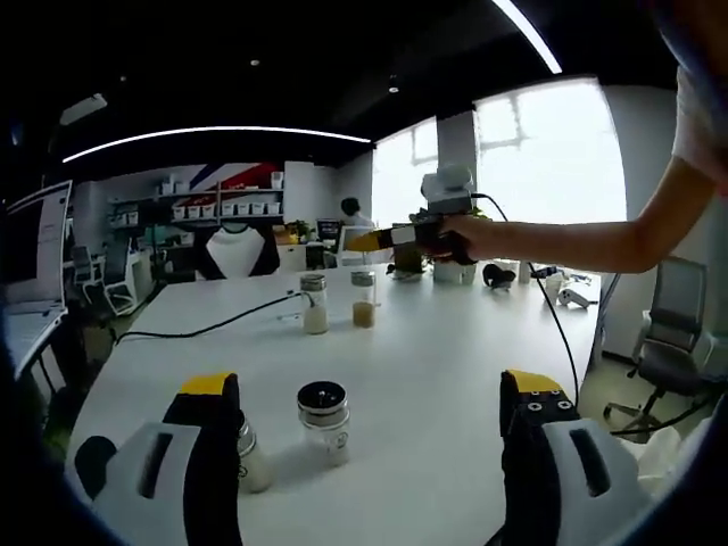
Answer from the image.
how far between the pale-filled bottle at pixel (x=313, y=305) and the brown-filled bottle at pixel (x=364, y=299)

About 11.3 cm.

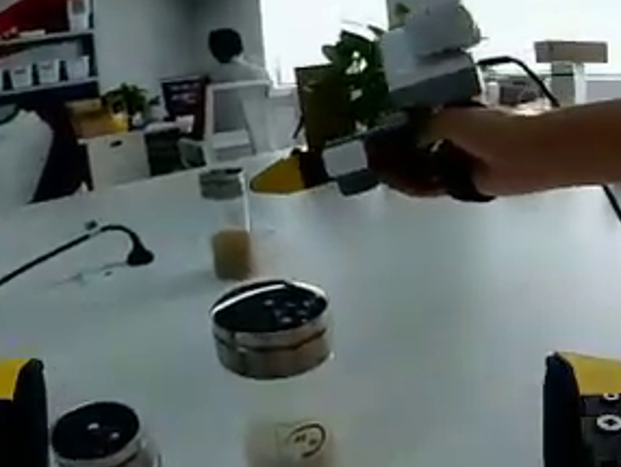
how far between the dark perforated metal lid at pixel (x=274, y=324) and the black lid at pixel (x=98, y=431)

About 8.9 cm.

